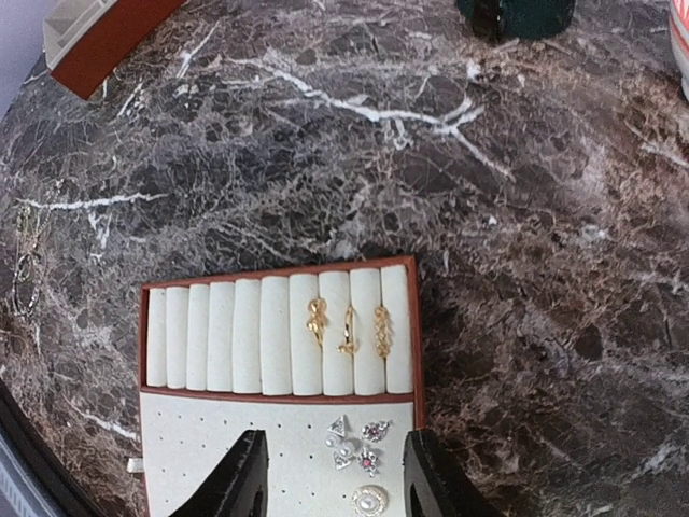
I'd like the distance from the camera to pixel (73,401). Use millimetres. 225
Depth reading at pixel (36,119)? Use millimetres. 364
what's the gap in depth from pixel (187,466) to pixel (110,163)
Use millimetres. 110
